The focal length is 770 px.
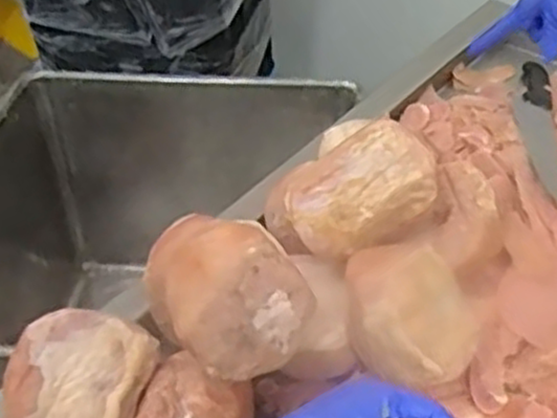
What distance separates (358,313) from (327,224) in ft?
0.295

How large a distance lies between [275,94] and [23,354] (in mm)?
863

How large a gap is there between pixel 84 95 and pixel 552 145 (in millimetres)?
885

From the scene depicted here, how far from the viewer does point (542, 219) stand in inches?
31.77

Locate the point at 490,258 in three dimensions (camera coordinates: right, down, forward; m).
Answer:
(0.215, 0.050, 0.778)

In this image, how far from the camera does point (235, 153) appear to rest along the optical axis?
1.554 m

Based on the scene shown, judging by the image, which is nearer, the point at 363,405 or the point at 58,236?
the point at 363,405

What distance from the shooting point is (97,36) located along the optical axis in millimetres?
1763

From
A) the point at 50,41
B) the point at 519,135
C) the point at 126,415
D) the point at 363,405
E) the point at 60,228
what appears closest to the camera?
the point at 363,405

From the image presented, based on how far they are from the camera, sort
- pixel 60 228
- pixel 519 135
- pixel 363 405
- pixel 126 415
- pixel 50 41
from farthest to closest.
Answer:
pixel 50 41
pixel 60 228
pixel 519 135
pixel 126 415
pixel 363 405

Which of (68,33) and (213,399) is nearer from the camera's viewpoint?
(213,399)

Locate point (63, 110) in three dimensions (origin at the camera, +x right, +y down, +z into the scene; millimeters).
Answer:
(-405, -186, 1461)

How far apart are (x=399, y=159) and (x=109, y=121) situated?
2.938 feet

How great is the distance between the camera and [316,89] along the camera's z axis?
141.0cm

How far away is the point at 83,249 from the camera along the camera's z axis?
5.583 ft

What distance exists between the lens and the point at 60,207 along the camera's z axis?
1.622 metres

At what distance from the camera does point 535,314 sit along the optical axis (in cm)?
78.2

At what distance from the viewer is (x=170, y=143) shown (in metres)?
1.544

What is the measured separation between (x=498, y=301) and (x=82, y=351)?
408 mm

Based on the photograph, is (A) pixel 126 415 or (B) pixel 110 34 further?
(B) pixel 110 34

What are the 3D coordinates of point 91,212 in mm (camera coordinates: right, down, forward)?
(-395, 6, 1644)

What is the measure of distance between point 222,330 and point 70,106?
93.5cm

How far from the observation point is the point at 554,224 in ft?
2.641
